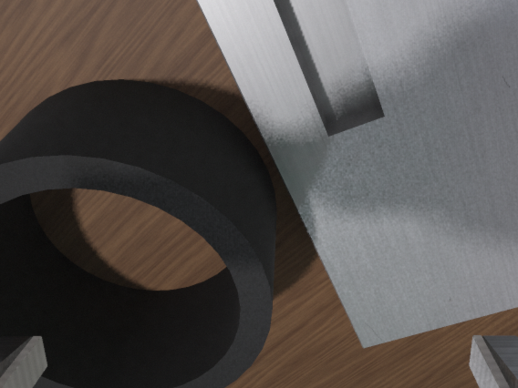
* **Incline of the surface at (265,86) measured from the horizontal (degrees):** 0 degrees
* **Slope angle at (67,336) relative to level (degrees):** 90 degrees
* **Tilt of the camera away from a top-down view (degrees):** 32 degrees
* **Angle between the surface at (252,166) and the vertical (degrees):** 0 degrees
